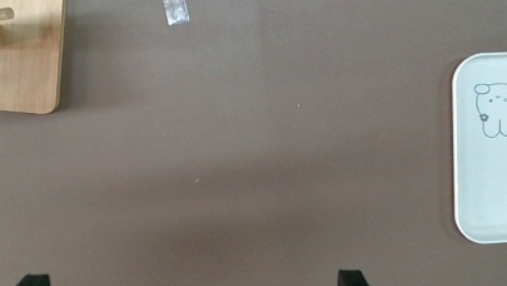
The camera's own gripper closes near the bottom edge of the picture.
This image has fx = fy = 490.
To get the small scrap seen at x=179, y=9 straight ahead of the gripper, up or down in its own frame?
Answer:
Up
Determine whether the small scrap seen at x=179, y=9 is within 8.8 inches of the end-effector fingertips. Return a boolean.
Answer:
False
